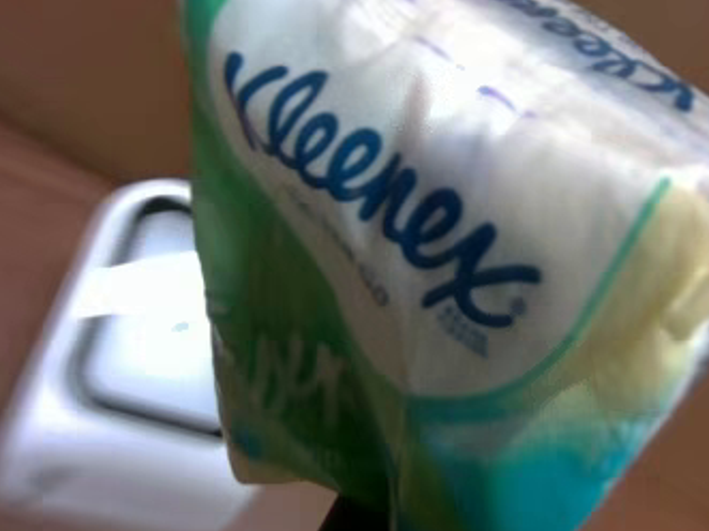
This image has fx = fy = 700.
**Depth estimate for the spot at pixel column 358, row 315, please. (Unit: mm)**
63 mm.

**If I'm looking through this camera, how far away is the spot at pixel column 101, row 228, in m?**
0.275 m.

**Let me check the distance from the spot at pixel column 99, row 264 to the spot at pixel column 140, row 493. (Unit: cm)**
9.0 cm.

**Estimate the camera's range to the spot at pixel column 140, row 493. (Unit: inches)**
11.2 in.

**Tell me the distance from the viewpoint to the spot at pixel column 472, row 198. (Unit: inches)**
2.1 in.

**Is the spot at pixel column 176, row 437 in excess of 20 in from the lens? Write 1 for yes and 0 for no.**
0

